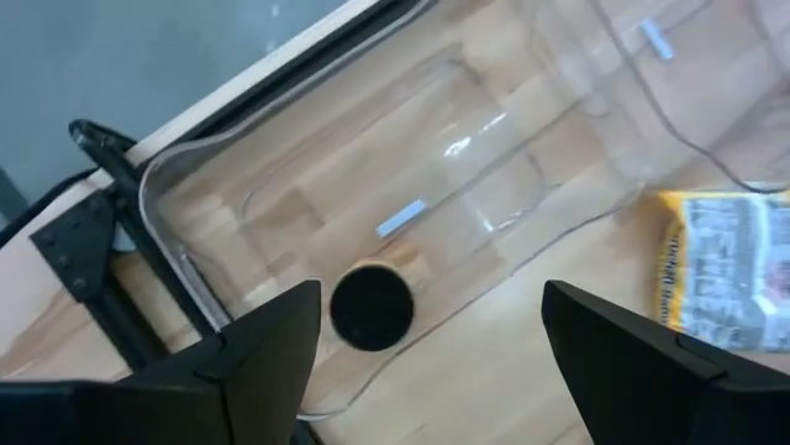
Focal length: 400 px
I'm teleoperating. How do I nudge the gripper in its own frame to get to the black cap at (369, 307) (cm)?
Left by 2.6 centimetres; down by 5.6 centimetres; forward by 8.7 centimetres.

